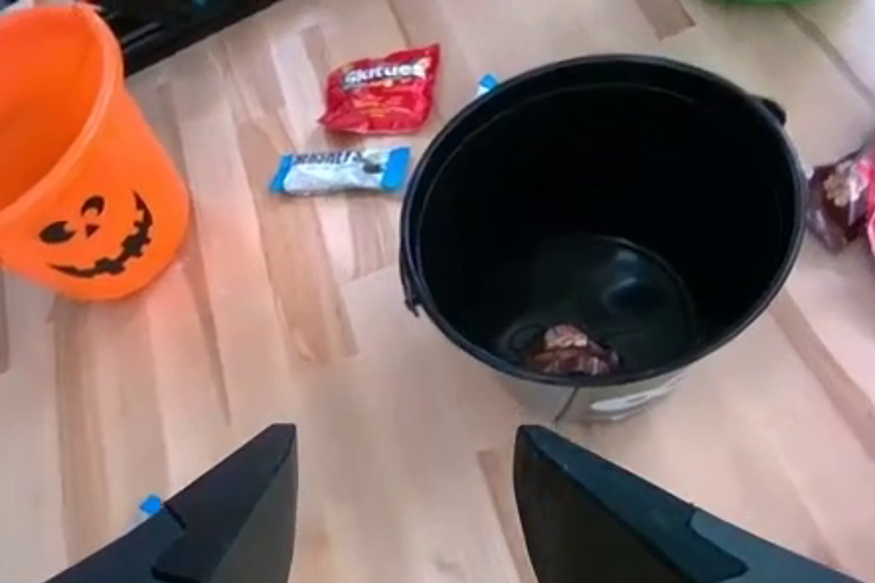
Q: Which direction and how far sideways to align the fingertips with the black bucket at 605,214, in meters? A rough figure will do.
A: Right: 0.12 meters.
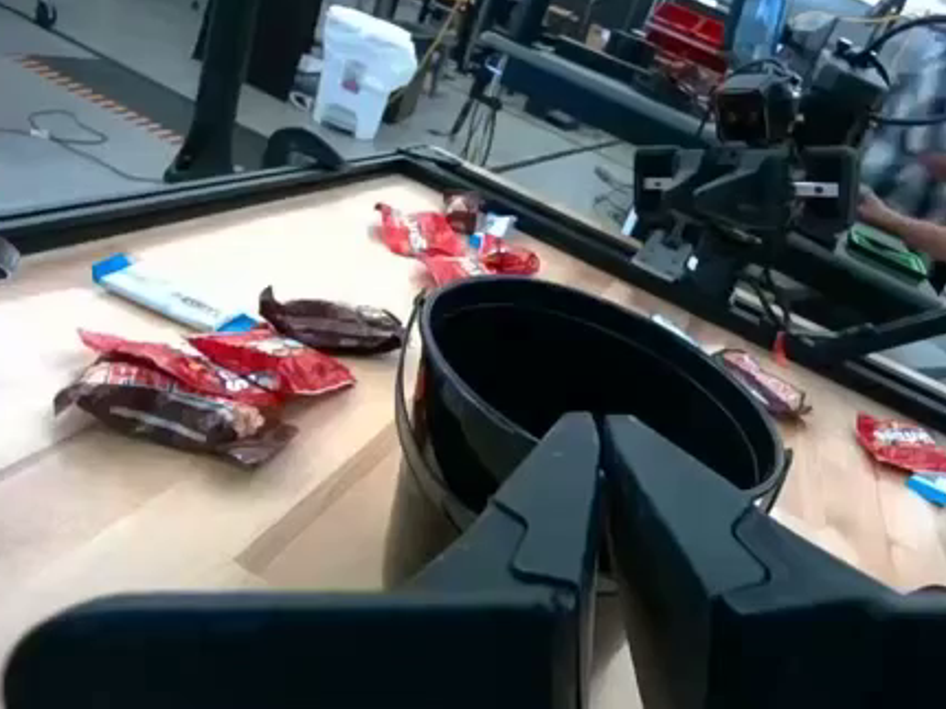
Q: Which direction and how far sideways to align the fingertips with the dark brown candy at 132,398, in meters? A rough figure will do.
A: Left: 0.18 meters.
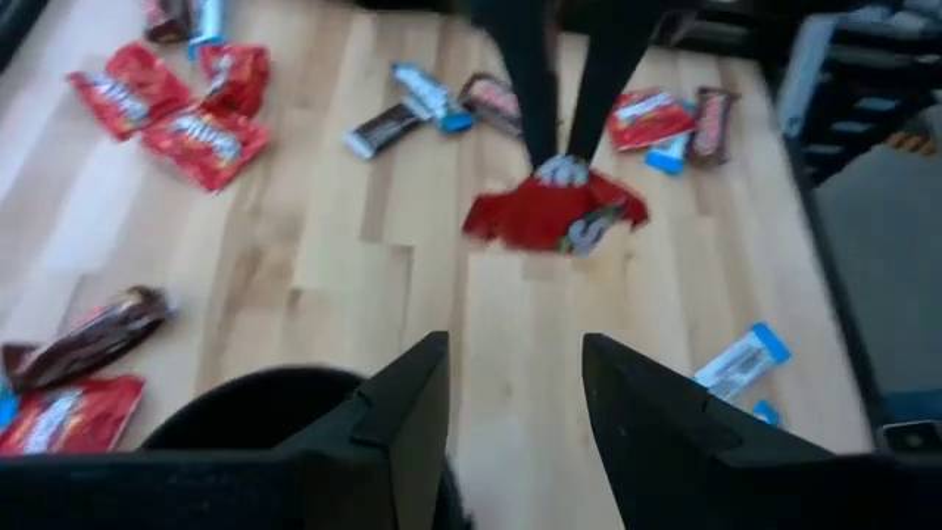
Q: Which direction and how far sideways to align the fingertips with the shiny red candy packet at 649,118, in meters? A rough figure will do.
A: Right: 0.16 meters.
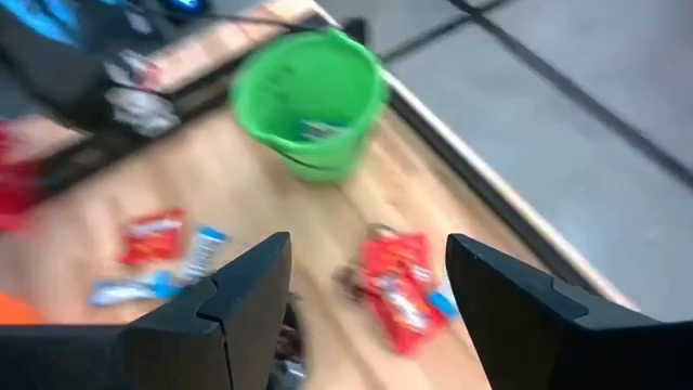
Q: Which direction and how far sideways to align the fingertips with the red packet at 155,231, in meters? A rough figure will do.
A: Left: 0.26 meters.
